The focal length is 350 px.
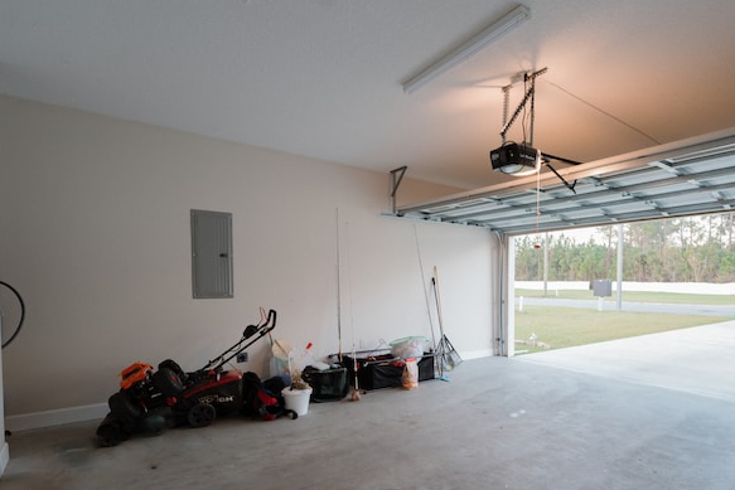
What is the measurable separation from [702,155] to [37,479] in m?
5.60

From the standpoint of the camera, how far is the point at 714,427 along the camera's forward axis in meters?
3.62

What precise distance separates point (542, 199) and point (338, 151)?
2.75 metres

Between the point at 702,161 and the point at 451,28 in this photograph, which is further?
the point at 702,161

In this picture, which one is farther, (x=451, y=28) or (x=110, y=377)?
(x=110, y=377)

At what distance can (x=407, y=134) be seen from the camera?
163 inches

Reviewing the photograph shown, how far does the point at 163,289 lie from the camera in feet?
12.5

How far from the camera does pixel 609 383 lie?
5117 mm

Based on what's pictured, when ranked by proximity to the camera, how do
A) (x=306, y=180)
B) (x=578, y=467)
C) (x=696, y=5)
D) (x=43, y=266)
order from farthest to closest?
(x=306, y=180), (x=43, y=266), (x=578, y=467), (x=696, y=5)

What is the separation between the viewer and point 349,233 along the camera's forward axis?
524 centimetres

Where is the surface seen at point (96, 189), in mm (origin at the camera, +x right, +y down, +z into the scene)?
(-2792, -567, 3528)

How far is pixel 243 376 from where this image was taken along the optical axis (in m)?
3.79

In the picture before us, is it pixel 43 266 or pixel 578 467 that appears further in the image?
pixel 43 266

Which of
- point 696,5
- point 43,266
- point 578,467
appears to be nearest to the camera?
point 696,5

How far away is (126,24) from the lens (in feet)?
7.40

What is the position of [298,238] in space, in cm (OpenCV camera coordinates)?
(-95, -8, 475)

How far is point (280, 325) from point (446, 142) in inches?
123

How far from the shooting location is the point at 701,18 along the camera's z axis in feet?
7.33

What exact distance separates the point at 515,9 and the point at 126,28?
2458mm

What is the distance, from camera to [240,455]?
2805mm

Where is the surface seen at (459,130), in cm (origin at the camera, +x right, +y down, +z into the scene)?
(102, -128, 404)

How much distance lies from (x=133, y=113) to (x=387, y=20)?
2871 mm

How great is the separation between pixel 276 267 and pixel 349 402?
1.91 m
